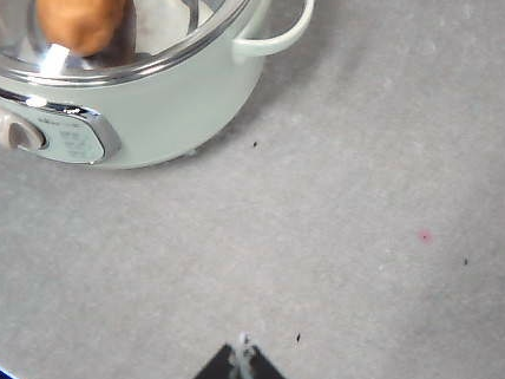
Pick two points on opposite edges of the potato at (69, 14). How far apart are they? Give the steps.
Real size ≈ 5.9 cm
Opposite edges: (37, 14), (123, 14)
Size in the image = 123 − 37 = 86 px
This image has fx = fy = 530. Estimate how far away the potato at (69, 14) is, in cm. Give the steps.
Depth = focal length × real size ÷ size in the image = 530 × 5.9 ÷ 86 = 36.4 cm
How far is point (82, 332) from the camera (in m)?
0.41
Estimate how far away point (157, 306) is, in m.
0.41
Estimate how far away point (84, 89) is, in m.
0.31
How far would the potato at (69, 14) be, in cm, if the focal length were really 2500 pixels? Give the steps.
Depth = focal length × real size ÷ size in the image = 2500 × 5.9 ÷ 86 = 171.5 cm
